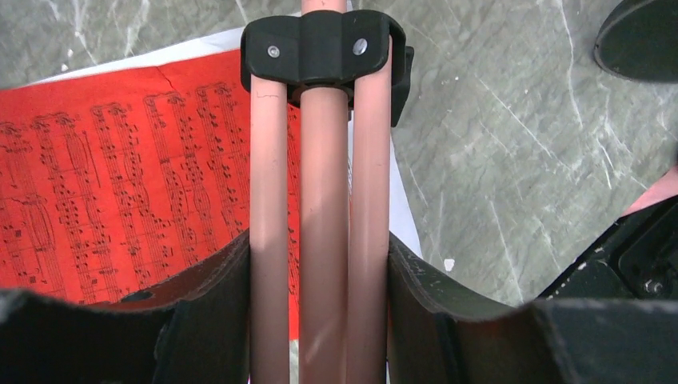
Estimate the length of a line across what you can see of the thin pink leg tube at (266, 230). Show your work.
Real size ≈ 1.3 cm
Edges: (250, 230), (287, 230)
Size in pixels = 287 - 250 = 37 px
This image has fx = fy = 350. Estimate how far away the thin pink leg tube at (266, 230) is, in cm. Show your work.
Depth = focal length × real size / size in pixels = 350 × 1.3 / 37 = 12.3 cm
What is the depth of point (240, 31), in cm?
23.7
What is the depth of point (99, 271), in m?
0.240
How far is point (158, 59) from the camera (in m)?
0.234
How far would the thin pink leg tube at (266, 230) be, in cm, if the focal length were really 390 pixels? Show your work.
Depth = focal length × real size / size in pixels = 390 × 1.3 / 37 = 13.7 cm
